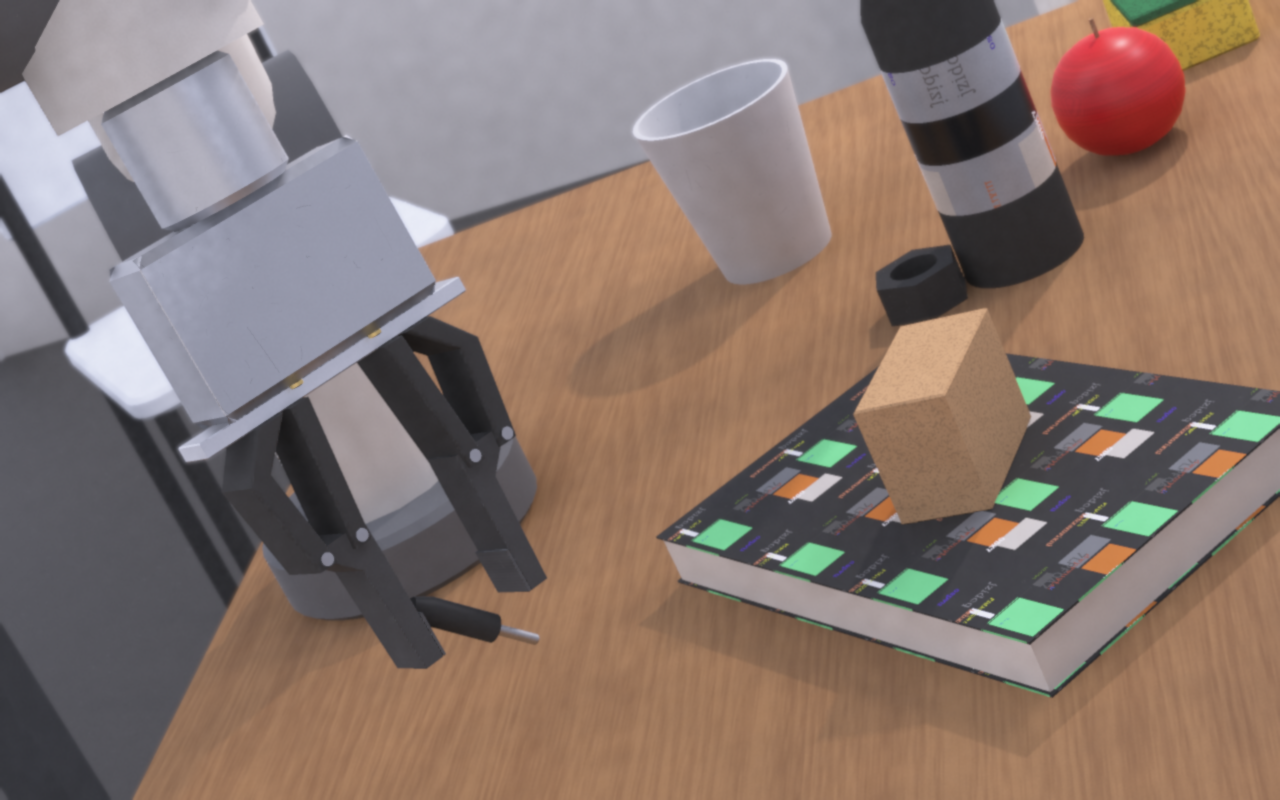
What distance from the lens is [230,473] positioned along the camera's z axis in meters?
0.798

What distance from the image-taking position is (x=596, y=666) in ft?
3.194

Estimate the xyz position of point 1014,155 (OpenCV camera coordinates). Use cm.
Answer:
(17.2, -11.2, 110.4)

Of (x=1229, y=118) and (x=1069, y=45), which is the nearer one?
(x=1229, y=118)

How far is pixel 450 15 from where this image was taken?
4.282 m

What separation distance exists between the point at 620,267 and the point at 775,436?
0.309 m

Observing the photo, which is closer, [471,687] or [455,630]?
[455,630]

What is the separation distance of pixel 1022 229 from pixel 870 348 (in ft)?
0.295

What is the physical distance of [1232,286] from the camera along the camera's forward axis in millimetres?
1032

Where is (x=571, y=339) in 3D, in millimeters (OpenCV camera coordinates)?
(-37, -33, 1310)

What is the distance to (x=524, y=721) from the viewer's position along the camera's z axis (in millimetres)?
959

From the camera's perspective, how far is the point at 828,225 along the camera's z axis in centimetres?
127.9

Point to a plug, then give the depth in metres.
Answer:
[468, 621], 0.829 metres

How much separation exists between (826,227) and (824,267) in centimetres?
3.5

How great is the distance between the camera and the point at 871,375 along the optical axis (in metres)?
1.048

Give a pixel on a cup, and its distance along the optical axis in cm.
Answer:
[740,169], 123.0 cm

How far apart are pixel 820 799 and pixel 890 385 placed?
0.549 feet

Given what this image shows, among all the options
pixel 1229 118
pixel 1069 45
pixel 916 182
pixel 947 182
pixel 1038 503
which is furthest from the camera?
pixel 1069 45

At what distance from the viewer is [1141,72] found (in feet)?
3.843
